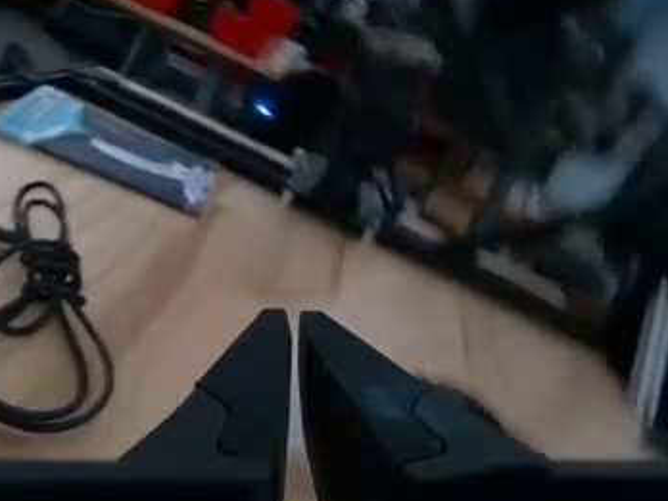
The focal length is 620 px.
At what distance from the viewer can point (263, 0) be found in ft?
7.860

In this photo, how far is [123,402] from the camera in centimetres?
33.2

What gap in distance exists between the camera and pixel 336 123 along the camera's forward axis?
2.461 ft

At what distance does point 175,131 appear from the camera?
0.785 meters

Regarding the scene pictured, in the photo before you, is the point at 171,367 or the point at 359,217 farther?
the point at 359,217

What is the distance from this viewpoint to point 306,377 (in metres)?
0.096

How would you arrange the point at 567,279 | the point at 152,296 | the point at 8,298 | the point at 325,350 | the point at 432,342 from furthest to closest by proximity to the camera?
the point at 567,279 > the point at 432,342 > the point at 152,296 > the point at 8,298 > the point at 325,350

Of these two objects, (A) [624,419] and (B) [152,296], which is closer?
(B) [152,296]

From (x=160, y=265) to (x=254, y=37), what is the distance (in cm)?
214.3

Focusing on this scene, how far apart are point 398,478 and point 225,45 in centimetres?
256.1

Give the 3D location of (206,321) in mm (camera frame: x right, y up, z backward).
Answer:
(-94, -52, -447)

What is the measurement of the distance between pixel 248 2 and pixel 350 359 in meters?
2.650

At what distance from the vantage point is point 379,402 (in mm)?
73

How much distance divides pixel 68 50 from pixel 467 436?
382.9 centimetres

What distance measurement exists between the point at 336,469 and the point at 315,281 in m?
0.523

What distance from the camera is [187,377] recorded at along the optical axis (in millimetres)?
381

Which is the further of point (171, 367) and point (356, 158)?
point (356, 158)

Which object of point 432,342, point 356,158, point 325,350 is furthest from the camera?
point 356,158

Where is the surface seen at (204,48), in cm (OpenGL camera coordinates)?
(-52.1, 80.9, -242.9)

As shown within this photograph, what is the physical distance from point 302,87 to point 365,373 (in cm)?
290.6

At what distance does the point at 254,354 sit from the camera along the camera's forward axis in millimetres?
85

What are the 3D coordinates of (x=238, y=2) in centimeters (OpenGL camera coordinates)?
(-39.7, 103.2, -253.6)

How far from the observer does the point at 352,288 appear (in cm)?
63.0
